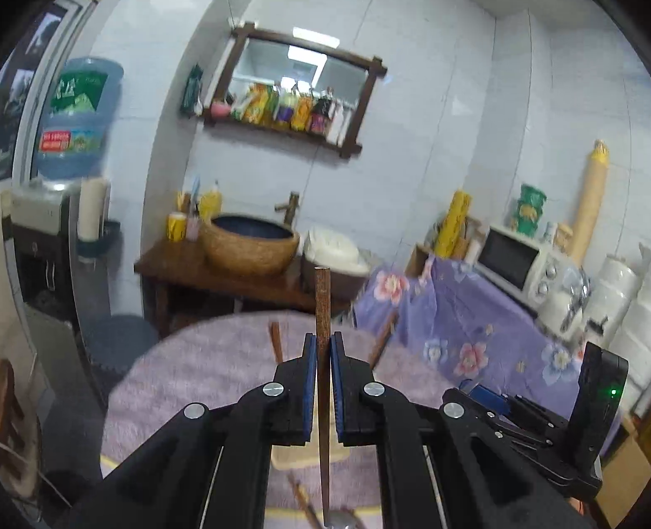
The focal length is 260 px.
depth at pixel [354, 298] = 93 cm
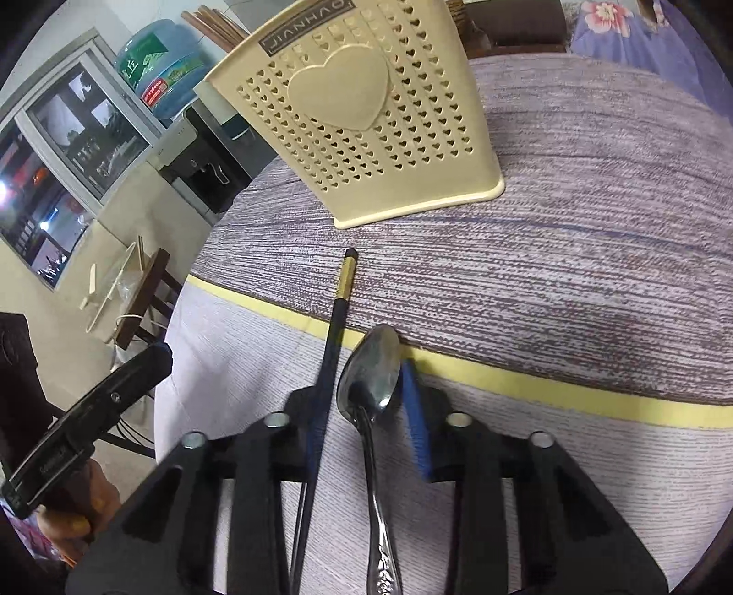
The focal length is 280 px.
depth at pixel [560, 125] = 17 cm
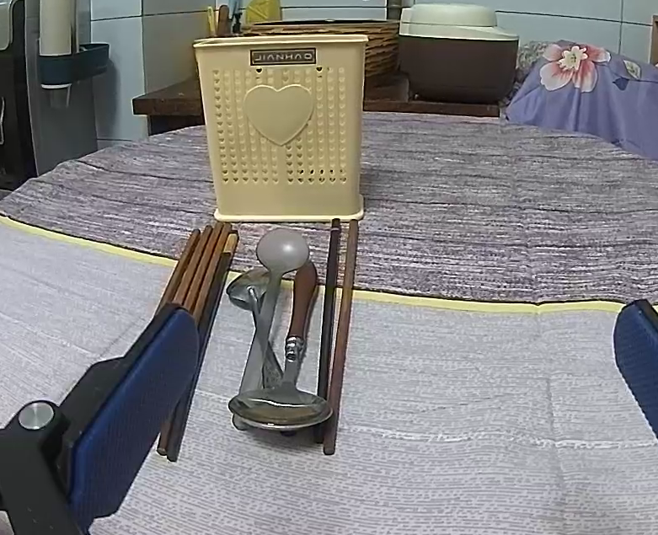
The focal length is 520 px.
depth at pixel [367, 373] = 27 cm
